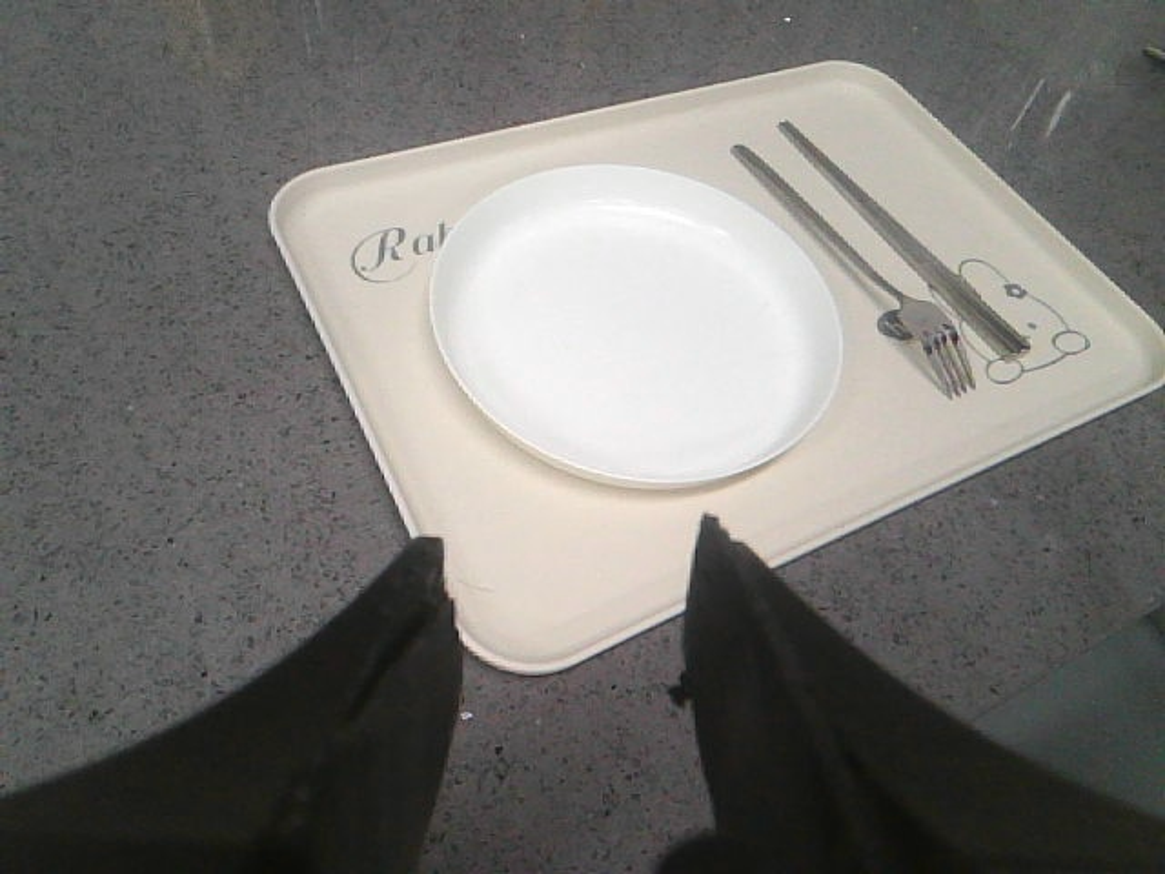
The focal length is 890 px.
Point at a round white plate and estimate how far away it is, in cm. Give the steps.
Position in the image: (638, 326)
Endpoints: (438, 261), (832, 392)
Apparent size = sqrt((832 - 438)^2 + (392 - 261)^2) = 415 px
Real size: about 18.1 cm
Distance from the camera = focal length * real size / apparent size = 890 * 18.1 / 415 = 38.8 cm
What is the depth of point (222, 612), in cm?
30.8
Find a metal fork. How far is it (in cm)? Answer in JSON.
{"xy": [920, 319], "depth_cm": 42.8}
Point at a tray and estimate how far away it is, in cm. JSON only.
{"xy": [568, 563], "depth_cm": 33.5}
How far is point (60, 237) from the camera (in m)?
0.40
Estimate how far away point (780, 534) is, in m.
0.35
